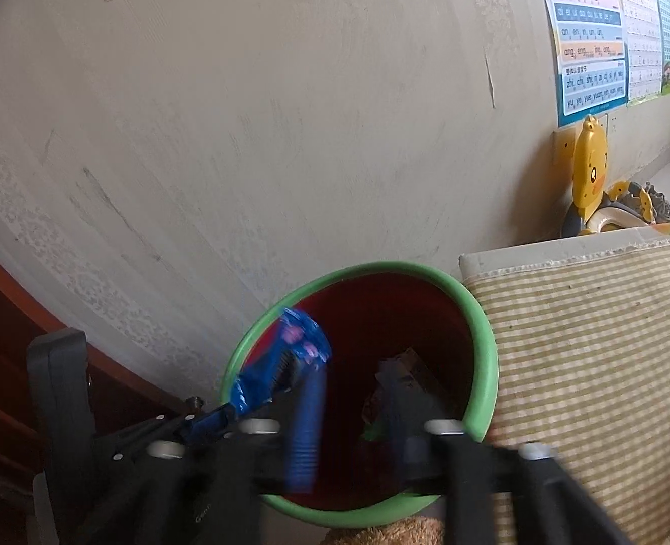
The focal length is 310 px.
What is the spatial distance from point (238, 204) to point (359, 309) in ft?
0.74

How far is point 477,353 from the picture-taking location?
183 mm

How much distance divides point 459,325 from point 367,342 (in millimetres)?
164

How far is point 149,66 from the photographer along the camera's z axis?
256 millimetres

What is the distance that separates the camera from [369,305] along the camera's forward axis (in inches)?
13.36

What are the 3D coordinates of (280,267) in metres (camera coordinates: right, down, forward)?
(-0.091, -0.009, 0.508)

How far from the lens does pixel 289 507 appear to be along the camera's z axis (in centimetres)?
17.2

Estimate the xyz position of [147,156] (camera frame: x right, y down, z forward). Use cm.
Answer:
(-24.3, -15.3, 32.7)

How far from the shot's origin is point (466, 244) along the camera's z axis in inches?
24.15

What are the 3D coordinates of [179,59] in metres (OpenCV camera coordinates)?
(-0.185, -0.253, 0.266)

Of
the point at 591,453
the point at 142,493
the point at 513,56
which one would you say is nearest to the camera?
the point at 142,493

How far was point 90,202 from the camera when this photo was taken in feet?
1.07

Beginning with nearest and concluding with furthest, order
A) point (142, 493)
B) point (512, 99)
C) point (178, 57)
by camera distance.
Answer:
point (142, 493)
point (178, 57)
point (512, 99)

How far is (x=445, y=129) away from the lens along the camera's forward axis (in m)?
0.43

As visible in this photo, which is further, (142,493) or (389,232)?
(389,232)

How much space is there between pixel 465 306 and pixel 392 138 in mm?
307

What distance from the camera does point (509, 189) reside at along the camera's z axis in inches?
21.75

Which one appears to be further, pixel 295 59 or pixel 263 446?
pixel 295 59

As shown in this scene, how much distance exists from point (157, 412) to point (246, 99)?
1.779 feet

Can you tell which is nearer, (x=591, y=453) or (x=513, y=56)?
(x=591, y=453)

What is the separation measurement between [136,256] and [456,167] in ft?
1.77

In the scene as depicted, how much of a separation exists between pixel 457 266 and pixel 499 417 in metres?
0.50

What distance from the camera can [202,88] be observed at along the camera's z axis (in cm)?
30.1
